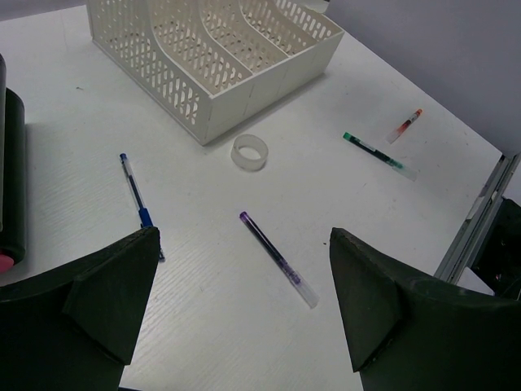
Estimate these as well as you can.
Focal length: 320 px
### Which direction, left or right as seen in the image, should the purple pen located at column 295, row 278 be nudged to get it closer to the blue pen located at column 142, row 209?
left

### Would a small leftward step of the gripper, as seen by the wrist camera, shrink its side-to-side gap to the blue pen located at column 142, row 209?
yes

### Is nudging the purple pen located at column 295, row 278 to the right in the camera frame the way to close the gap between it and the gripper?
no

